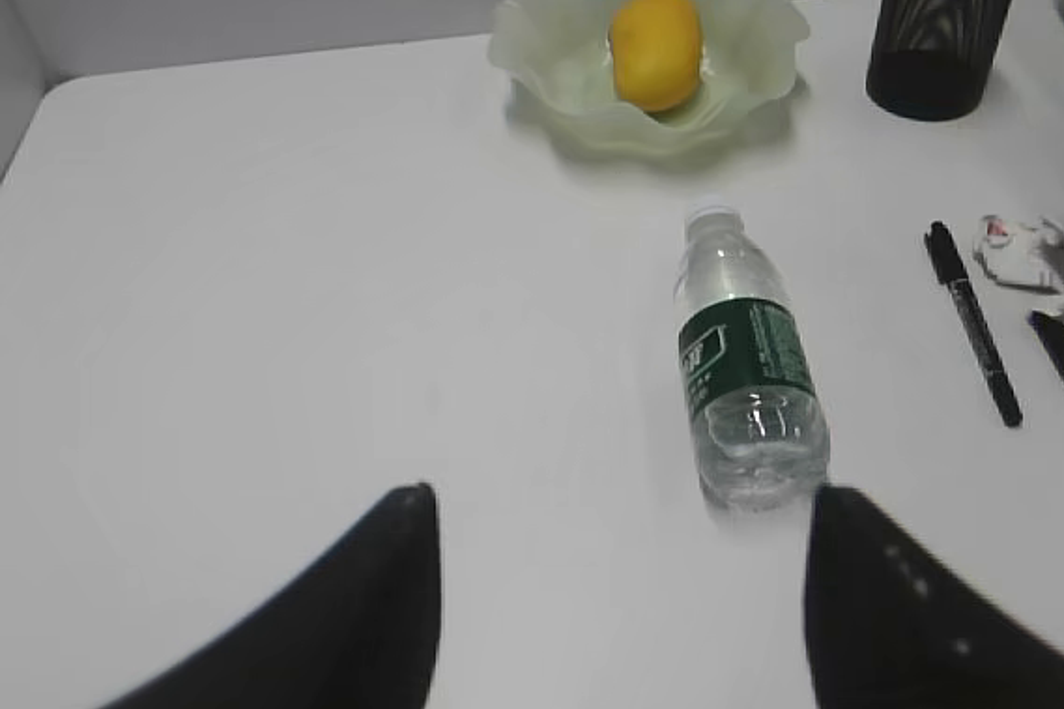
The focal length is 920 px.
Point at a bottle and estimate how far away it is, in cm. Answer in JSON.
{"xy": [758, 427], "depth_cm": 39.5}
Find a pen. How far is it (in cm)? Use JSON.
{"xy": [945, 259], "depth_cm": 52.1}
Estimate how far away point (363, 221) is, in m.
0.571
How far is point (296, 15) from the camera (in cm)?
69.0
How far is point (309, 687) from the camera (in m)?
0.075
